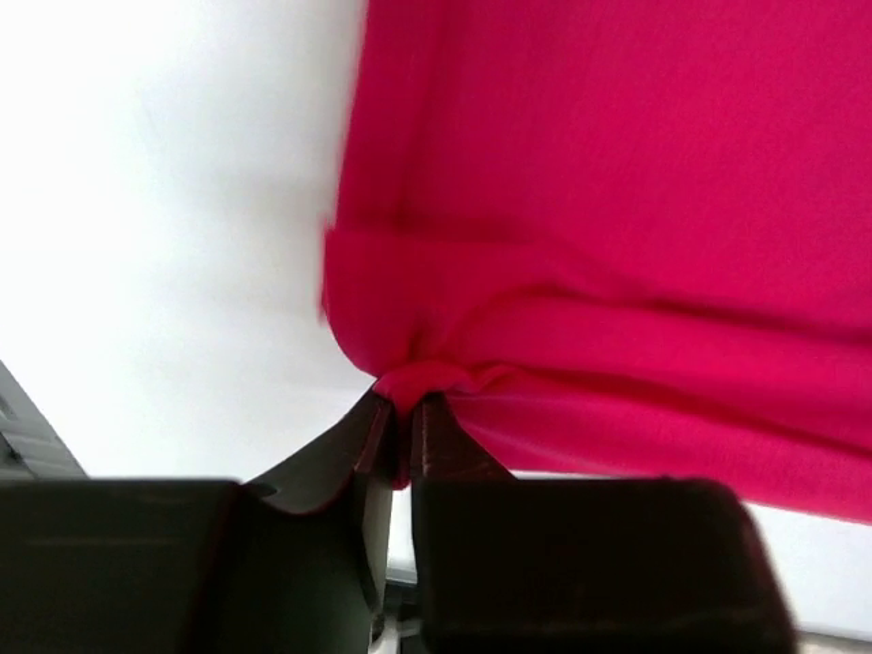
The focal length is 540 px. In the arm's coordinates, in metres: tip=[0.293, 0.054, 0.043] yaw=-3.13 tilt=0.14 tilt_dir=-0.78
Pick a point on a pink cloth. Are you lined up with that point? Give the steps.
Pink cloth: pixel (601, 235)
Going straight down, the gripper lands at: (416, 333)
Offset right in the image ≈ 0.050 m
Offset up in the image ≈ 0.034 m
Image right, in the arm's axes = (cos(yaw), sin(yaw)) = (cos(-3.13), sin(-3.13)) = (-1.000, -0.012)
Image up, in the arm's axes = (-sin(yaw), cos(yaw)) = (0.012, -1.000)
Move = offset right × image right + offset up × image up = 0.050 × (-1.000, -0.012) + 0.034 × (0.012, -1.000) = (-0.050, -0.035) m
Target = tip + move = (0.293, 0.054) + (-0.050, -0.035) = (0.243, 0.019) m
Length of the move = √((-0.050)² + (-0.035)²) = 0.061 m
Lined up (within 0.02 m)? 0.061 ≥ 0.02, so no
